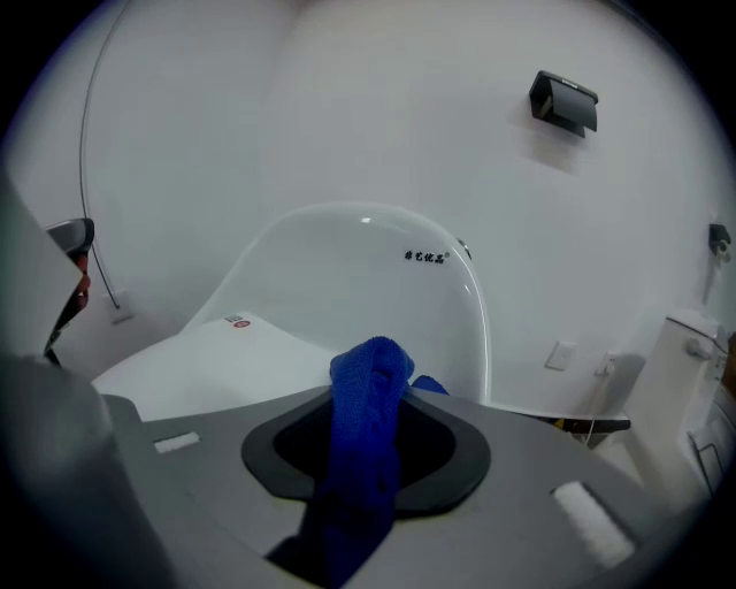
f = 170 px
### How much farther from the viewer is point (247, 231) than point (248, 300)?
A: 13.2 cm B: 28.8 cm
B

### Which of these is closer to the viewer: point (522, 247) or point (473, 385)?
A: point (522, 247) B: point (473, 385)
B

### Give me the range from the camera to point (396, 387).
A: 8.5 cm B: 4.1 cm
A

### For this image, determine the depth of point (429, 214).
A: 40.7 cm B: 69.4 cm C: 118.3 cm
A

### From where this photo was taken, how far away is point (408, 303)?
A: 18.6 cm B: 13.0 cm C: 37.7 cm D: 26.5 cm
A

